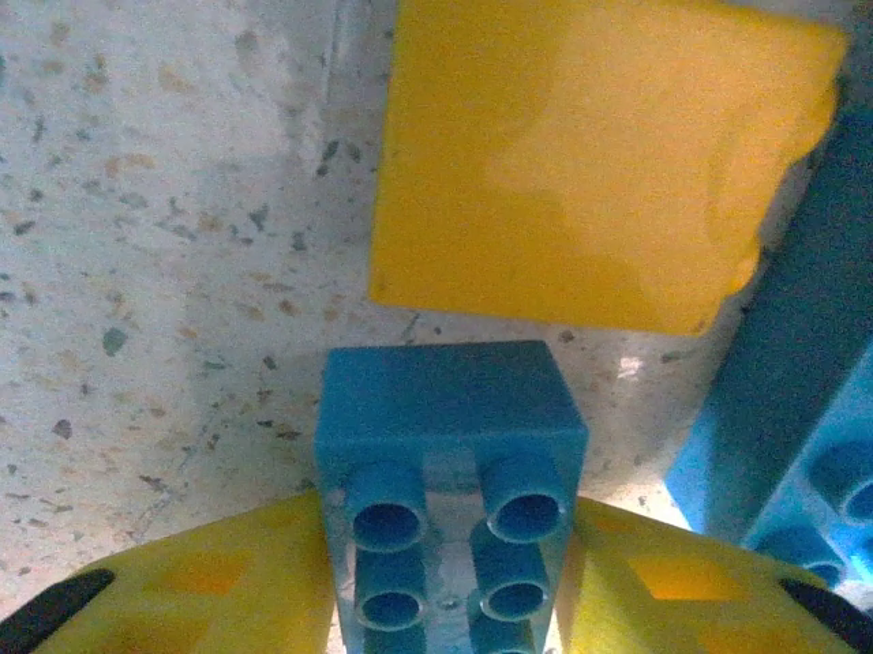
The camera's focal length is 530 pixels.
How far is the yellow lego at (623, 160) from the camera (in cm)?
5.1
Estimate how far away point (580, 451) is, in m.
0.063
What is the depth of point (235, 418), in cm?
7.9
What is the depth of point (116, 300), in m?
0.068
